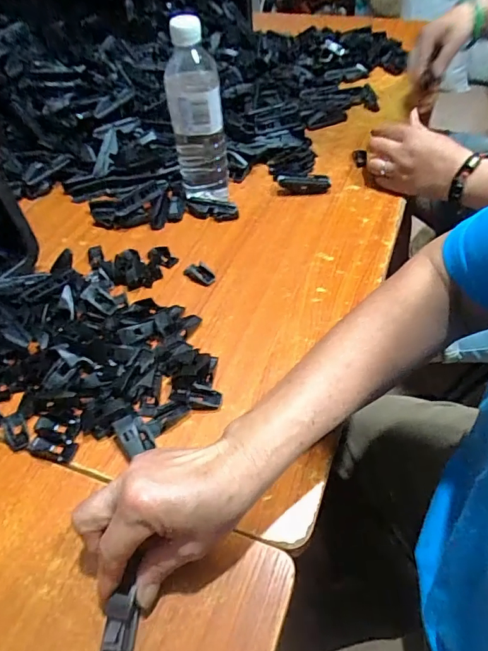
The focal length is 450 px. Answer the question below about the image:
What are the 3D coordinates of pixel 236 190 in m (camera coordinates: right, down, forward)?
(-0.010, -0.192, 0.643)

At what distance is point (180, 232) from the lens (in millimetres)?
598

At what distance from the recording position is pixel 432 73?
711 mm

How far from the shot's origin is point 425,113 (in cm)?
82.1

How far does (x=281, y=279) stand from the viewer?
0.522m

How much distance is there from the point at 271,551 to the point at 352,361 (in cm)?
15.4

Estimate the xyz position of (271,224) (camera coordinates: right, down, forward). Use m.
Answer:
(0.037, -0.134, 0.600)

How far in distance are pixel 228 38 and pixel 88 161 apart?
43.6 centimetres

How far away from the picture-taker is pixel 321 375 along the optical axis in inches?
12.87

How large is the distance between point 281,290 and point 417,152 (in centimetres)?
27.6

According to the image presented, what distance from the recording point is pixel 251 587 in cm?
31.4

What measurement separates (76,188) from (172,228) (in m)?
0.186

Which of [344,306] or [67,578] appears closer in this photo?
[67,578]

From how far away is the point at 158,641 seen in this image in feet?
0.978

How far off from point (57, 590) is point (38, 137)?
653 millimetres

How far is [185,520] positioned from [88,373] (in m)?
0.210

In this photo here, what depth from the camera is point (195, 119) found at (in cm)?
54.6

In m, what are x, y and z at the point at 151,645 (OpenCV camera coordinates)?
(-0.063, 0.218, 0.297)

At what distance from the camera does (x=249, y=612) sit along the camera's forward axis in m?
0.305

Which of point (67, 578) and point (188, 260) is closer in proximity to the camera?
point (67, 578)

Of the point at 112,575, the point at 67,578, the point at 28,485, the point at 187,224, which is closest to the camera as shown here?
the point at 112,575

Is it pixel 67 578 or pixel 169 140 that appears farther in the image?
pixel 169 140

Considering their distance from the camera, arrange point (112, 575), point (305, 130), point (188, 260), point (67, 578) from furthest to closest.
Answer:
1. point (305, 130)
2. point (188, 260)
3. point (67, 578)
4. point (112, 575)
